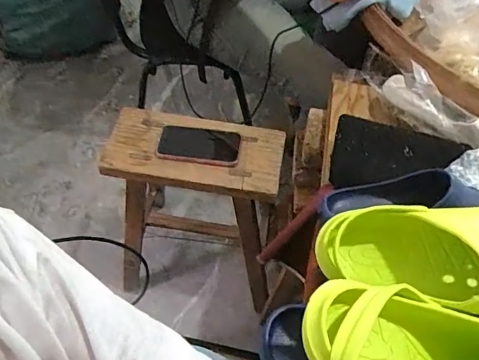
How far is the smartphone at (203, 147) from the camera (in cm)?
86.7
